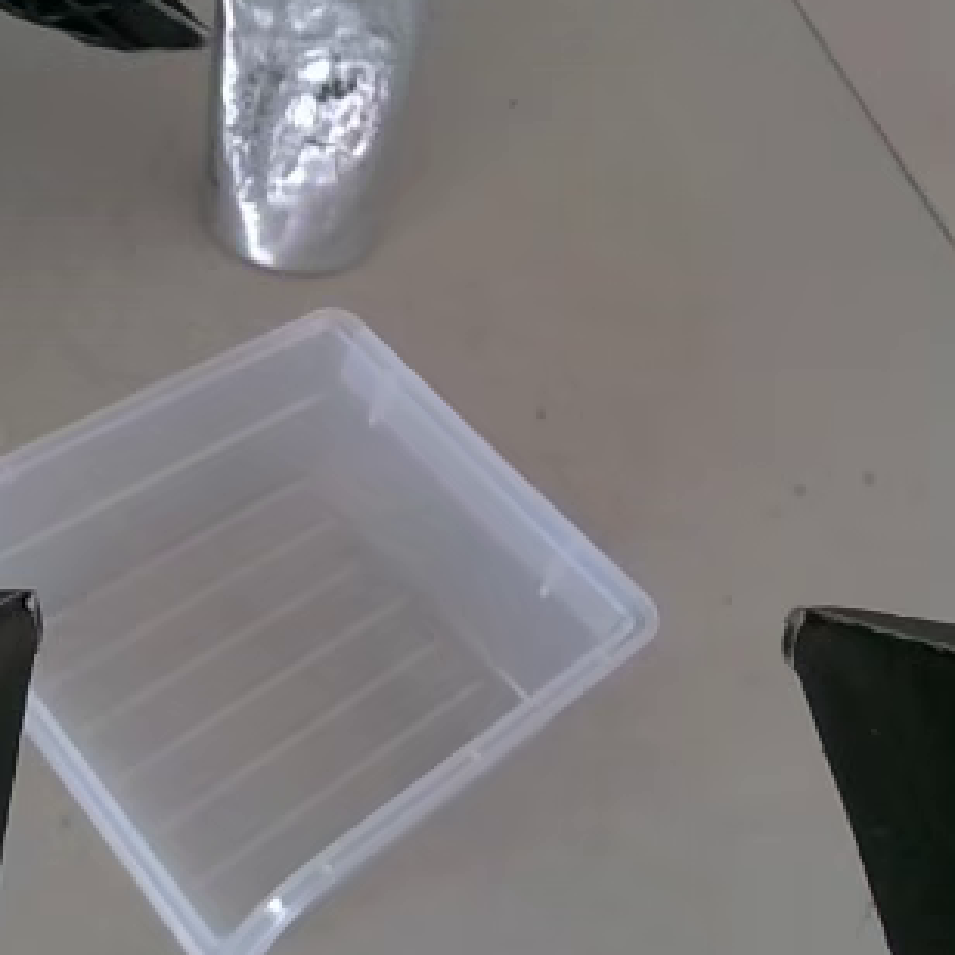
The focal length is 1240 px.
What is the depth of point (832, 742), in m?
0.098
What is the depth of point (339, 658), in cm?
27.8
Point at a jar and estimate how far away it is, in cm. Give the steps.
Location: (327, 38)
Opposite edges: (219, 6), (416, 46)
Size in the image = √((416 - 219)² + (46 - 6)²) = 201 px
Physical size ≈ 4.8 cm
Distance from the camera = focal length · physical size / size in the image = 1240 · 4.8 / 201 = 29.6 cm
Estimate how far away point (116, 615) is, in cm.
27.5
